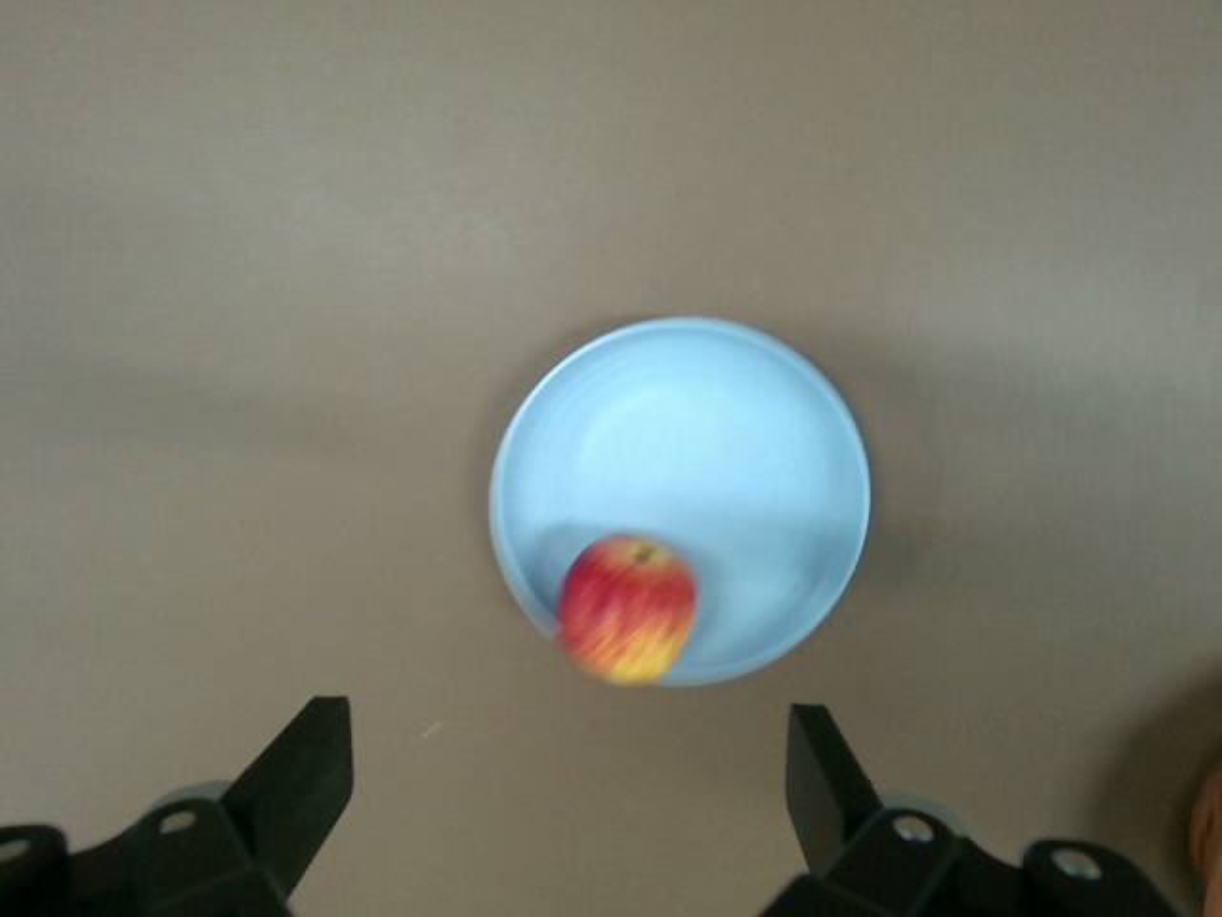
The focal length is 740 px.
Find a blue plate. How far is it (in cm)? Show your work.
Location: (694, 434)
Edges: (512, 422), (852, 569)
Apparent span = sqrt((852 - 512)**2 + (569 - 422)**2) = 370 px
Actual span ~ 19.9 cm
Distance from the camera = focal length * actual span / apparent span = 740 * 19.9 / 370 = 39.8 cm
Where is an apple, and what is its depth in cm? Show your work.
Location: (625, 612)
Edges: (593, 673), (658, 543)
Apparent span = sqrt((658 - 593)**2 + (673 - 543)**2) = 145 px
Actual span ~ 7.4 cm
Distance from the camera = focal length * actual span / apparent span = 740 * 7.4 / 145 = 37.8 cm
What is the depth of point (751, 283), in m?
0.39
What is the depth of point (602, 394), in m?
0.40
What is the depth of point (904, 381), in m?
0.40
